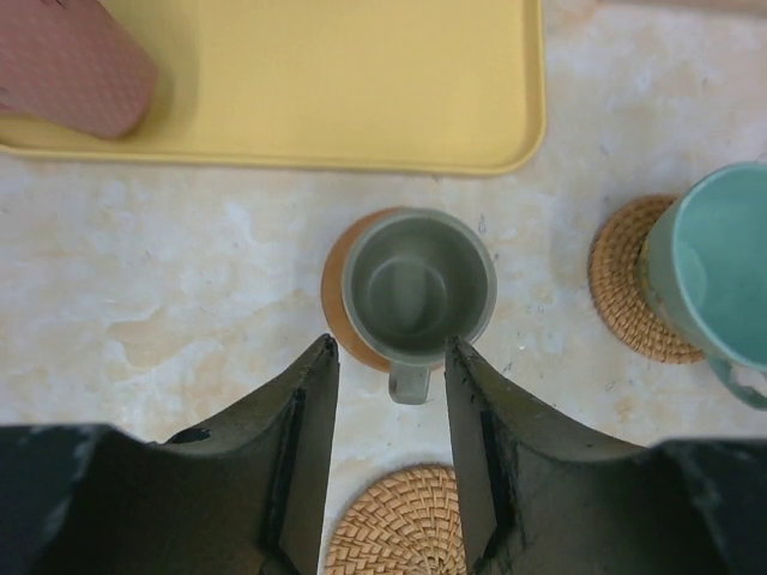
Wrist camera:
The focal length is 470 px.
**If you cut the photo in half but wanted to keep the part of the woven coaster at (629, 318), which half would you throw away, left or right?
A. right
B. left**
B

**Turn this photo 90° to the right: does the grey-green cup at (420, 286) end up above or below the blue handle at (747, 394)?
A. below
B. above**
B

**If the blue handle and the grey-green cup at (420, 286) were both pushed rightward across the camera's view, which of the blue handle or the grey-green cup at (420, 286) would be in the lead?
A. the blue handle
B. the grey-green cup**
A

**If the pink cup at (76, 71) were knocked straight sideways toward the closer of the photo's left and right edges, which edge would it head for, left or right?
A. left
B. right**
A

